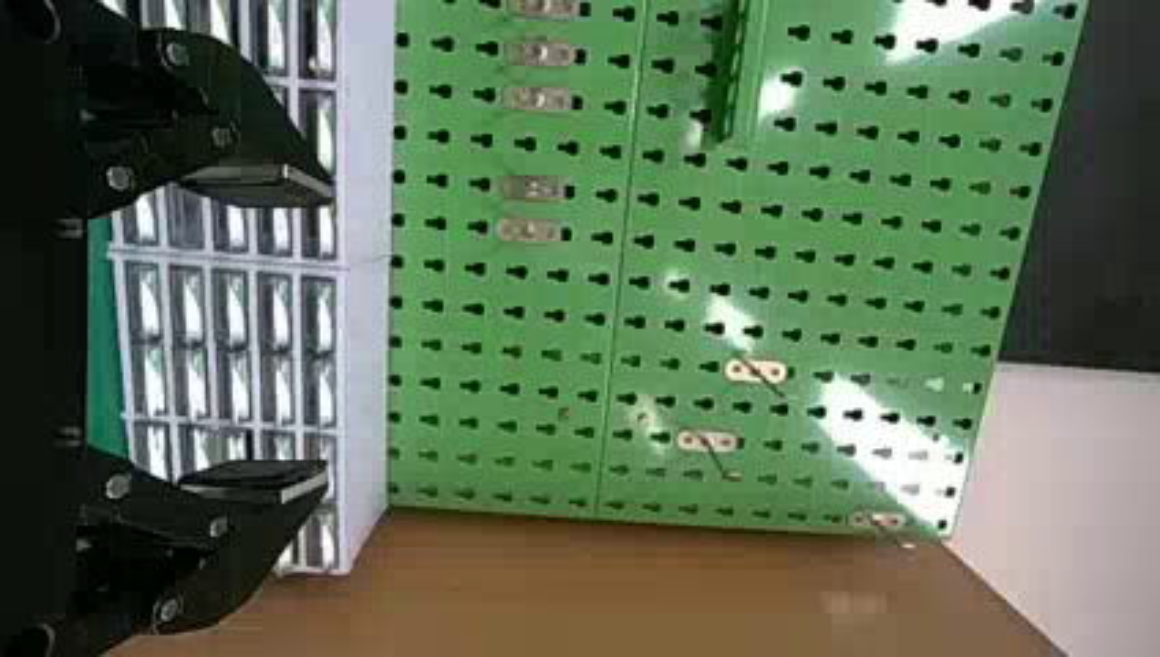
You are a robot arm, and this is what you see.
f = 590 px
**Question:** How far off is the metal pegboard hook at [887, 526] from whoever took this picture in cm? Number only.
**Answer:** 88.9

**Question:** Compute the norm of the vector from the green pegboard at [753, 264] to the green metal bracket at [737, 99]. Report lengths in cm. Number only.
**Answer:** 21.1

